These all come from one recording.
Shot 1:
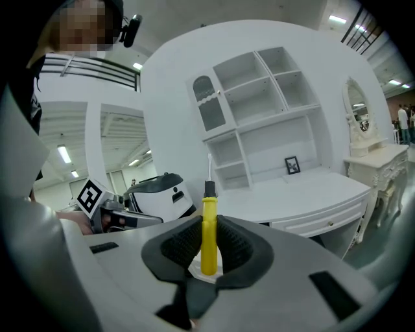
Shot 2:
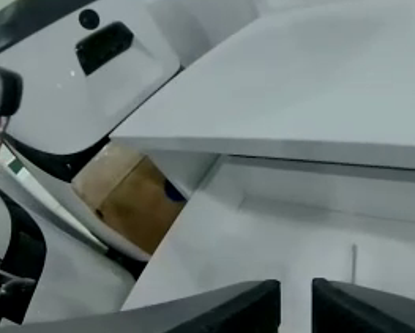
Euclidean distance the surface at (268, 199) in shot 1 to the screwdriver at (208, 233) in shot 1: 0.586 m
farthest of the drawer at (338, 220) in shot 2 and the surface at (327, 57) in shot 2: the drawer at (338, 220) in shot 2
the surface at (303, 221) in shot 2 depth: 0.295 m
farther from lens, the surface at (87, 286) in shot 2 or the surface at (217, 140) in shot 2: the surface at (87, 286) in shot 2
